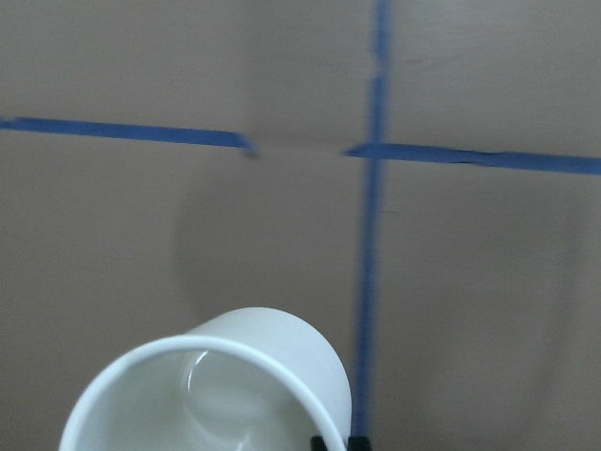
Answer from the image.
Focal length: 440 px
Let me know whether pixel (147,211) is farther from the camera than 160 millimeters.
yes

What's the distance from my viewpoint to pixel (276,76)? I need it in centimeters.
approx. 28.9 centimeters

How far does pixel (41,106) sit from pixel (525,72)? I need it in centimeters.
approx. 32.2 centimeters

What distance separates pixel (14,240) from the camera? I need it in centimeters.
approx. 31.7 centimeters

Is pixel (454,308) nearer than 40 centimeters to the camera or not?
yes

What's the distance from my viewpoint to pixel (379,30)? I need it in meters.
approx. 0.279 meters

